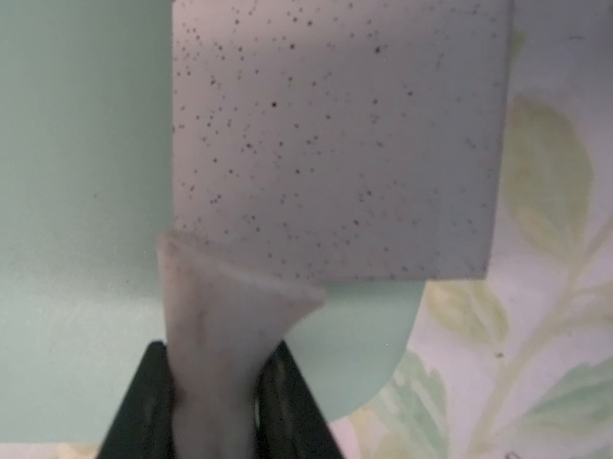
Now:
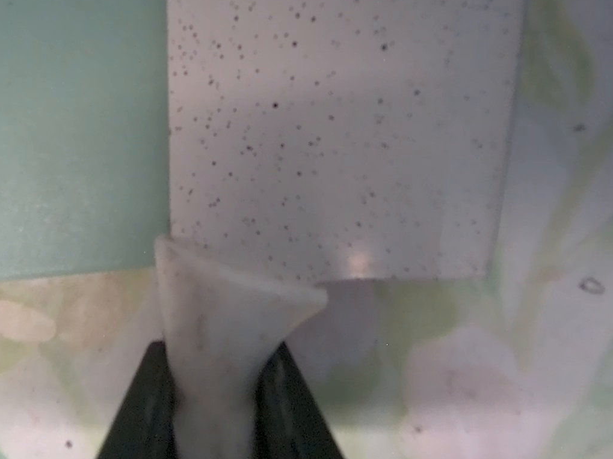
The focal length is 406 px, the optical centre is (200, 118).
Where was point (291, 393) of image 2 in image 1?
on the gripper
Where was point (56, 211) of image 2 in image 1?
hidden
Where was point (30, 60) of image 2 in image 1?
[137, 301]
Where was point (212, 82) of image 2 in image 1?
moved
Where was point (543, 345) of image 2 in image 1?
out of view
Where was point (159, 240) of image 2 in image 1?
moved
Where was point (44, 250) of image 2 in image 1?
hidden
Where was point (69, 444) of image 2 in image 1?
out of view
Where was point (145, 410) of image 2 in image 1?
on the gripper
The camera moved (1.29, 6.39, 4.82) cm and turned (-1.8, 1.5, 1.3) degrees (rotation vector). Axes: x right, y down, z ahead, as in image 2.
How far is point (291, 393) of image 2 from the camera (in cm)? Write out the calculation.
Same point in image 1: it moves with the camera, so can't triangulate
Depth by eye ≈ 7.5 cm
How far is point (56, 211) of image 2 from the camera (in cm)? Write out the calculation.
Same point in image 1: hidden, so can't triangulate
Depth by eye ≈ 9.1 cm
